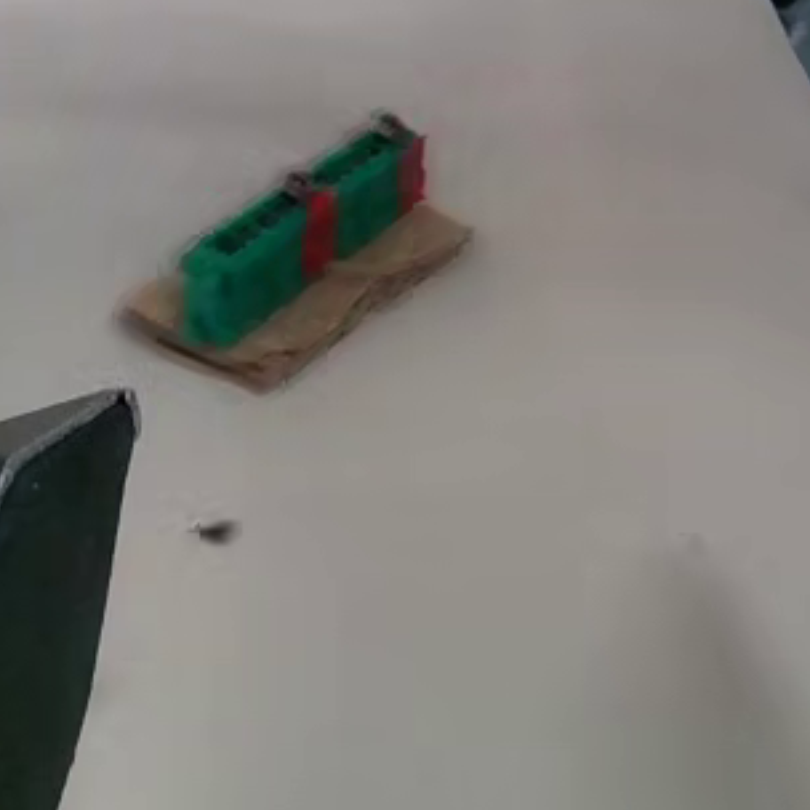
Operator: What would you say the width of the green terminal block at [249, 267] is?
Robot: 0.5 inches.
